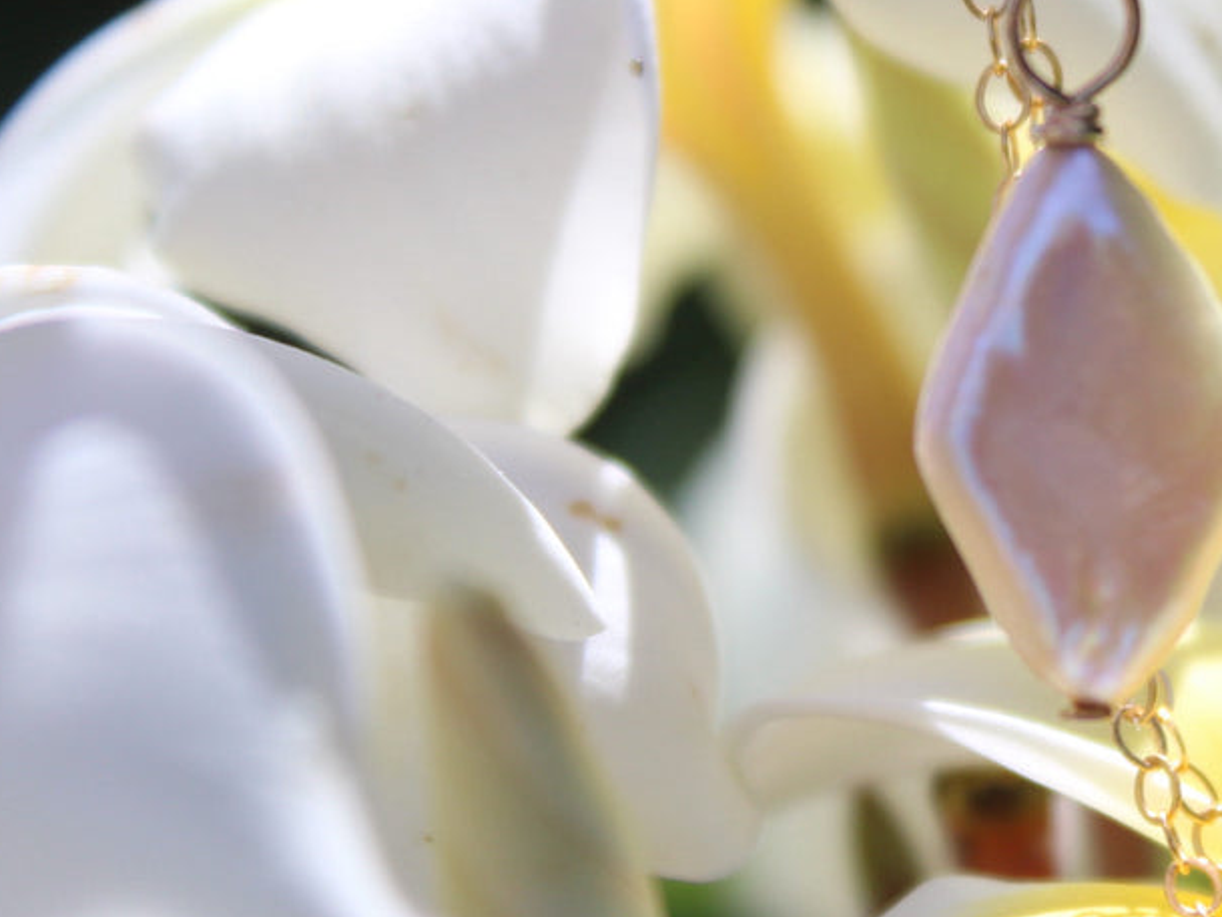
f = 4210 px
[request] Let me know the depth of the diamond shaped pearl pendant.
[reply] 15.5cm
